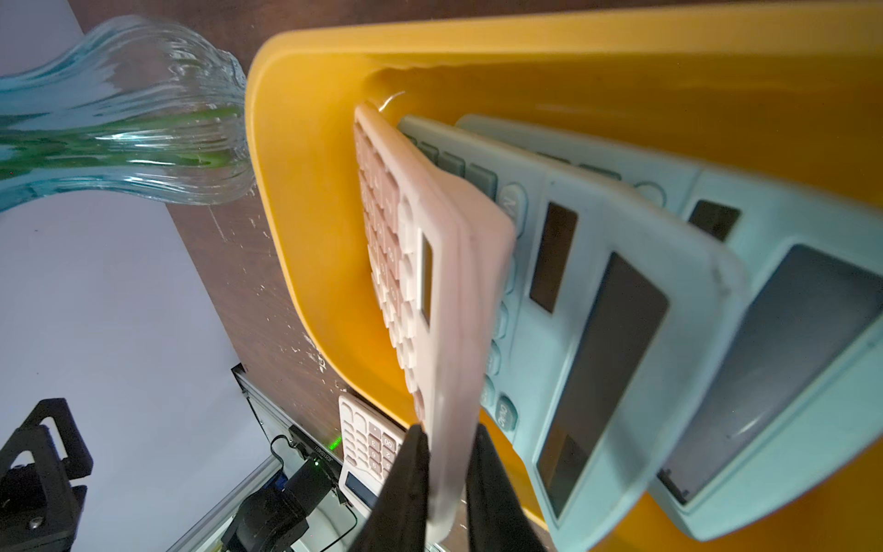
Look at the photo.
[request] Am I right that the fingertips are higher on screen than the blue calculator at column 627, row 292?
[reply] No.
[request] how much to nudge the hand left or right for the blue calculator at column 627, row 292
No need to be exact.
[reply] 0.04 metres right.
